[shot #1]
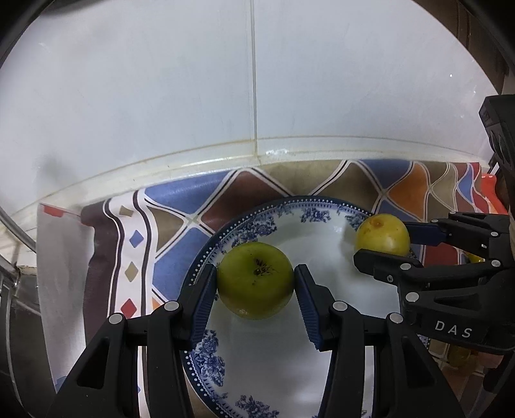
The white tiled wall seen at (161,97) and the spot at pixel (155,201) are ninety-one millimetres apart.
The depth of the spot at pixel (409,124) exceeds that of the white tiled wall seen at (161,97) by forty-seven millimetres.
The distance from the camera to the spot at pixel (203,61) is one hundred seven millimetres.
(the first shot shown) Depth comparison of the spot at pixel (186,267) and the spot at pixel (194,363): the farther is the spot at pixel (186,267).
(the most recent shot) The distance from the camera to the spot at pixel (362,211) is one hundred seventy-nine millimetres.
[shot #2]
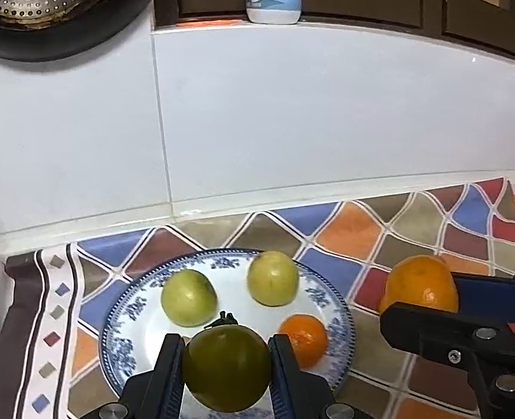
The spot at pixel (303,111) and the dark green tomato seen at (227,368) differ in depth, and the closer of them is the dark green tomato seen at (227,368).
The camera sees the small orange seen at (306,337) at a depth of two hundred fifty-eight millimetres.
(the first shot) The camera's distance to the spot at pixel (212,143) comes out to one hundred sixty-nine millimetres.
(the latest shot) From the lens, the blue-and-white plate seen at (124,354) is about two hundred sixty-seven millimetres away.
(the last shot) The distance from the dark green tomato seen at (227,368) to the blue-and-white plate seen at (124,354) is two hundred thirteen millimetres.
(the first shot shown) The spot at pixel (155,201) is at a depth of one hundred sixty-two millimetres.
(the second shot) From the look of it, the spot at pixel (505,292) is one hundred twenty-three millimetres from the camera.
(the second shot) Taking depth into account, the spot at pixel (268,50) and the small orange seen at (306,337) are two hundred seventy-five millimetres apart.
